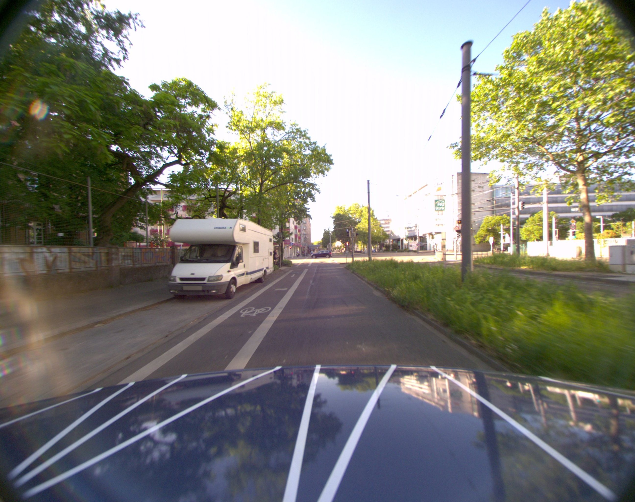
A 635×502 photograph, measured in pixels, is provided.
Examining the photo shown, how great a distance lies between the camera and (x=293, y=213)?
26234mm

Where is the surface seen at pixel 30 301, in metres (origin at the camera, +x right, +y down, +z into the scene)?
(-8.68, 1.43, 6.70)

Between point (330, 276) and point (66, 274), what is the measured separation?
1115 cm

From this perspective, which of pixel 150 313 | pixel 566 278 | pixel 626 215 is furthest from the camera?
pixel 626 215

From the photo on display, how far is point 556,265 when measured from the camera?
38.7ft

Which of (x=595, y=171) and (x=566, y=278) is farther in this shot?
(x=595, y=171)

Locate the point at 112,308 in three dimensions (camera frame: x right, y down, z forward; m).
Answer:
(-6.13, 1.62, 6.63)

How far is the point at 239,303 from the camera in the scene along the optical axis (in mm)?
7599

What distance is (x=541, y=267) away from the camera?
1282cm

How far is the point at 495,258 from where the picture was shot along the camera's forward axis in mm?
17072

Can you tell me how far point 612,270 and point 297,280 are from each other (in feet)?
49.0

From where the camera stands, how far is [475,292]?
5.34 meters

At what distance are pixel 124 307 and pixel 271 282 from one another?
267 inches

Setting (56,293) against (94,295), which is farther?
(94,295)

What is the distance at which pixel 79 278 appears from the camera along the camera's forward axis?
8.07 metres

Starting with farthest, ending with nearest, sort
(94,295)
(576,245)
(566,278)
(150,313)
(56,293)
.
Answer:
(576,245)
(566,278)
(94,295)
(56,293)
(150,313)

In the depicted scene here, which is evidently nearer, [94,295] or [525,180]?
[94,295]

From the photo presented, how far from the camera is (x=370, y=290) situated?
29.4 ft

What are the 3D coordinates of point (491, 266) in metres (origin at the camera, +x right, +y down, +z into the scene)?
(12.35, 0.94, 15.90)

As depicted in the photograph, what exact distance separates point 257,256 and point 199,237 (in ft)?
10.7

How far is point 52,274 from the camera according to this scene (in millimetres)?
7308

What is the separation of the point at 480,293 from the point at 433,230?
79408 millimetres

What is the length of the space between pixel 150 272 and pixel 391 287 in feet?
38.6
